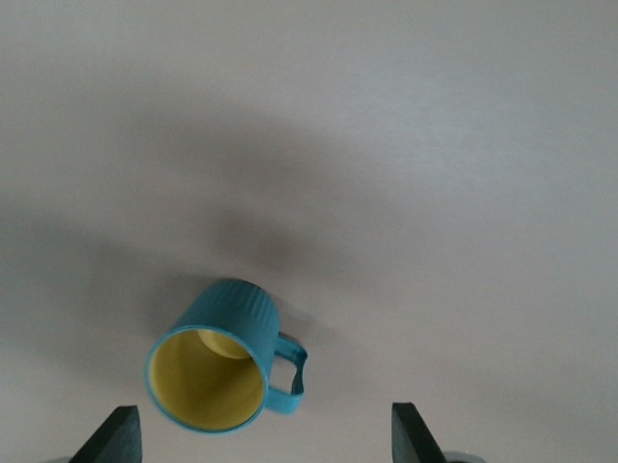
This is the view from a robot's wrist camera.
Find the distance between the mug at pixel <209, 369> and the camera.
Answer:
That's 349 millimetres.
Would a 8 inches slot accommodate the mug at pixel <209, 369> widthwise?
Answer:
Yes
